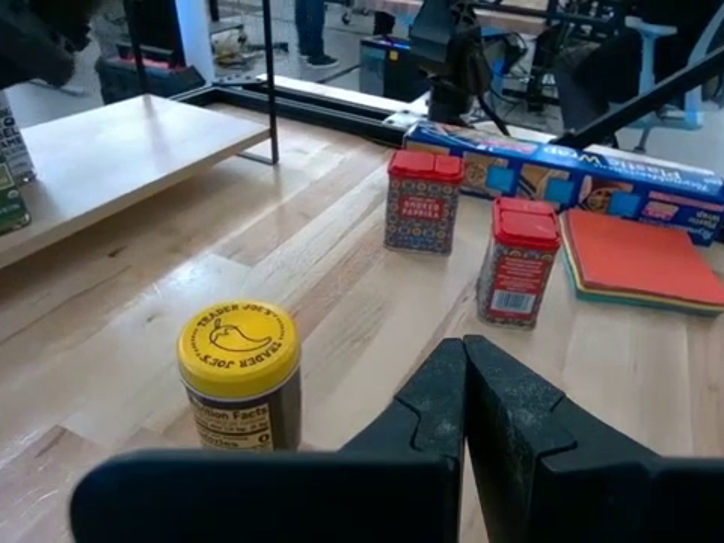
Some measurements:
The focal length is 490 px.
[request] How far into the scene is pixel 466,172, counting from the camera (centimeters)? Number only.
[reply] 54.4
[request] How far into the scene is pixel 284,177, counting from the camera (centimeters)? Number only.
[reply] 58.4
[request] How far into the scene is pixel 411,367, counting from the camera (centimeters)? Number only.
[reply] 34.3
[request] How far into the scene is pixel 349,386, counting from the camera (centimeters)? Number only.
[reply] 32.8
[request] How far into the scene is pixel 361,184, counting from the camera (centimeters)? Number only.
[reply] 57.4
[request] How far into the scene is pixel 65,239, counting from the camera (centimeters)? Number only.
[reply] 46.0
